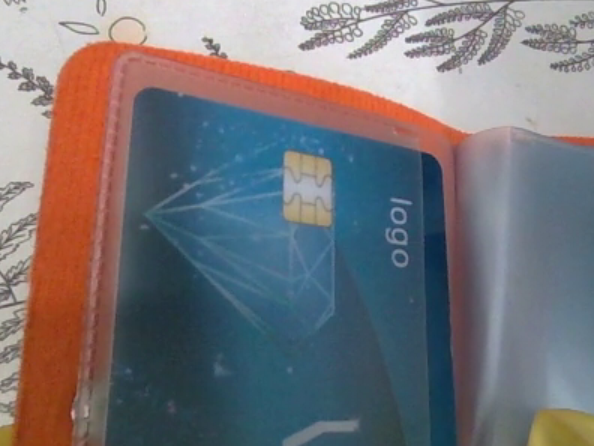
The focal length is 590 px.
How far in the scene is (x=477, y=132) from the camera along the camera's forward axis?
0.110 metres

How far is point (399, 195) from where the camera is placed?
9.5 cm

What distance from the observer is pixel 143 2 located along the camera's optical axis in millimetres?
120

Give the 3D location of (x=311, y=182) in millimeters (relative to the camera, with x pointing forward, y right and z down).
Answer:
(87, 2, -6)

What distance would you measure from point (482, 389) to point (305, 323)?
34mm

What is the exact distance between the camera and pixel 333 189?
89 millimetres

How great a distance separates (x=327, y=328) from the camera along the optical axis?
82 mm

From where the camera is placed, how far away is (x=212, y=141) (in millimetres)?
81

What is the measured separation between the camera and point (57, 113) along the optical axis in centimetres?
7.7

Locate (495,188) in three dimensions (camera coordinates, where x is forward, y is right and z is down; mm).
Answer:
(103, 35, -6)

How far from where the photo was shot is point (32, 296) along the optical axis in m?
0.070

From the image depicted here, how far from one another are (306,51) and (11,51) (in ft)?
0.193

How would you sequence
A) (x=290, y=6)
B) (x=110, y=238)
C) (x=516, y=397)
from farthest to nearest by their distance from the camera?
(x=290, y=6) → (x=516, y=397) → (x=110, y=238)

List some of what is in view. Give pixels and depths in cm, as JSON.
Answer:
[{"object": "blue VIP credit card", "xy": [248, 367], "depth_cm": 7.5}, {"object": "orange card holder", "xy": [53, 260], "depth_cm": 7.1}]

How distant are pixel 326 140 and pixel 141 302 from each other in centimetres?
3.8

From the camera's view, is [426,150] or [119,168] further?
[426,150]

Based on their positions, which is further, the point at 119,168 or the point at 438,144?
the point at 438,144
